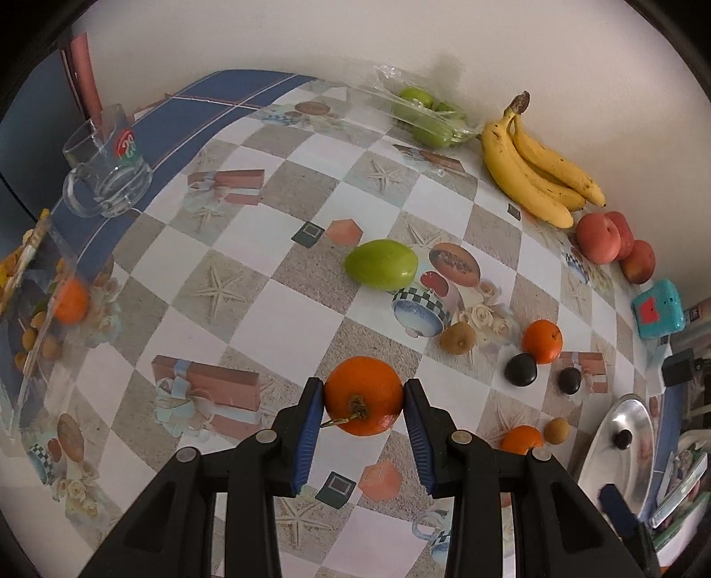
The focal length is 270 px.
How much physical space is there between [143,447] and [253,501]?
18.1 cm

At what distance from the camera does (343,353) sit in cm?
19.7

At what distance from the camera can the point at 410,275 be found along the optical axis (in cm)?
19.8

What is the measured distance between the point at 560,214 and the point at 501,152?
0.109 metres

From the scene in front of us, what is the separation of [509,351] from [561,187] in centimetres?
26.6

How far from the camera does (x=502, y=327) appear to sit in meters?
0.225

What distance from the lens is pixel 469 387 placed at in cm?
20.2

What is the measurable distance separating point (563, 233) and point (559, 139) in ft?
0.540

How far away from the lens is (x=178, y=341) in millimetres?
179

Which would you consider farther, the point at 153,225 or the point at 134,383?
the point at 153,225

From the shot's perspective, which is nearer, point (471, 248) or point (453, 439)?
point (453, 439)

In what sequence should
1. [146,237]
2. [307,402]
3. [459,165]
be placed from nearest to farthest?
[307,402] < [146,237] < [459,165]

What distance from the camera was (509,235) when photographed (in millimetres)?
263

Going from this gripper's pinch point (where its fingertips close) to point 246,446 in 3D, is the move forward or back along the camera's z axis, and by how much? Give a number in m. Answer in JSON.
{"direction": "back", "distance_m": 0.060}

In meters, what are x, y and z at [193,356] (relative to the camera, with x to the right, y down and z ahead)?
(-0.126, 0.033, 0.177)

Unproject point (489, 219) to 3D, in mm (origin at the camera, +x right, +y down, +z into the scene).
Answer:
(142, -103, 266)

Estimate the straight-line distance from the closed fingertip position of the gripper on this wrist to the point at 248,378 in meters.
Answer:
0.094

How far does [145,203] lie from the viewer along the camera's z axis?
0.709ft

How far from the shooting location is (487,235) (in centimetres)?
25.7

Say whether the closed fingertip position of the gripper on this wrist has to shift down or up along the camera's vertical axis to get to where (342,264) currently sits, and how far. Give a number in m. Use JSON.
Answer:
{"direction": "up", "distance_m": 0.075}

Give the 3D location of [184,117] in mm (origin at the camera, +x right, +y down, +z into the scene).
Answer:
(-278, -309, 280)

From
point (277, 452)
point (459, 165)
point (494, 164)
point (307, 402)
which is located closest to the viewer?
point (277, 452)

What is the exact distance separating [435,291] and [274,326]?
5.30 inches

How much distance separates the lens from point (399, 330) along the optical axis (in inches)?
8.27

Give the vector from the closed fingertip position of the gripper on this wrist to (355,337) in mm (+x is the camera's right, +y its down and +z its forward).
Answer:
(-3, -17, 72)

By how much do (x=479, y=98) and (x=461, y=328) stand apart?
1.225 ft

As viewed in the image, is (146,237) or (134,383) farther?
(146,237)
